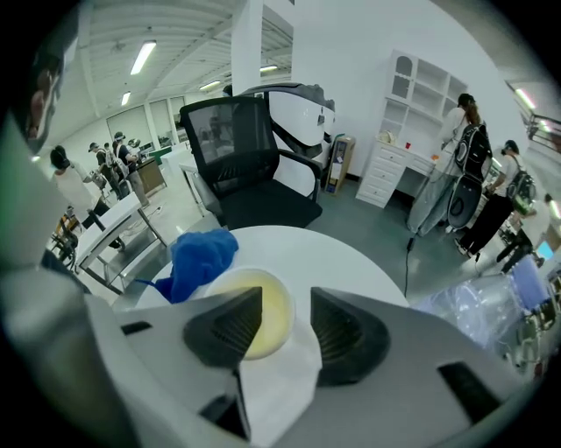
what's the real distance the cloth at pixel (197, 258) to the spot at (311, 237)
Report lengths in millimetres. My estimate is 215 millimetres.
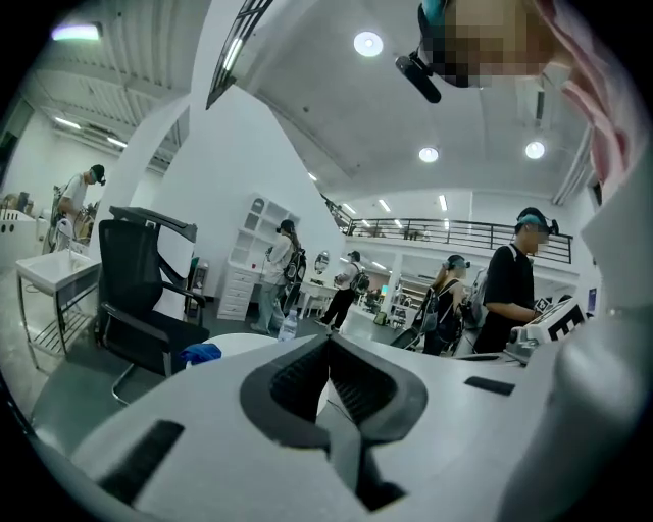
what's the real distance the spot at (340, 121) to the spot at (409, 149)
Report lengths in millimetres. My estimate is 2537 millimetres.
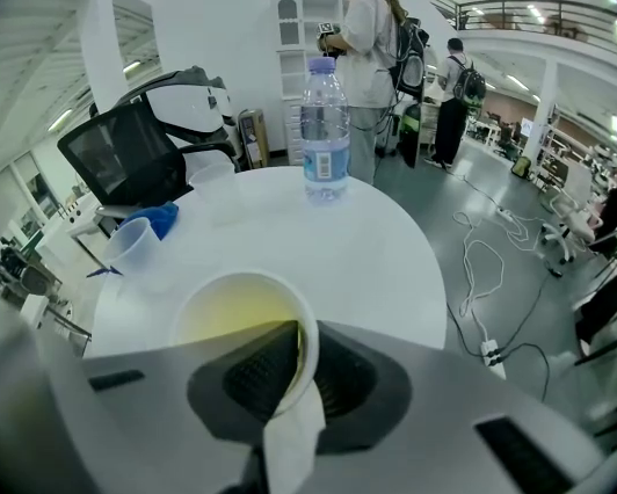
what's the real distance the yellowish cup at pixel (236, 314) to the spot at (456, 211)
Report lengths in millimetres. My estimate is 1835 millimetres.
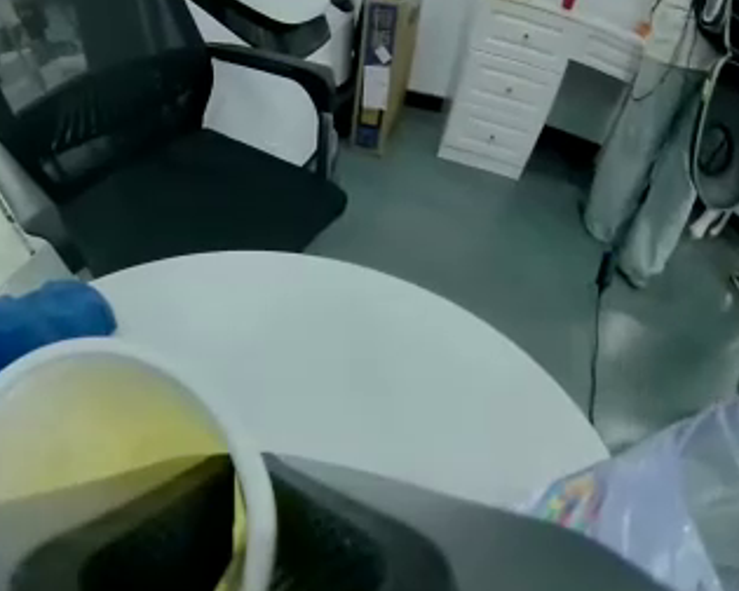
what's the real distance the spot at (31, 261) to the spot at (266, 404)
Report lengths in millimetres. My estimate is 1469 millimetres.
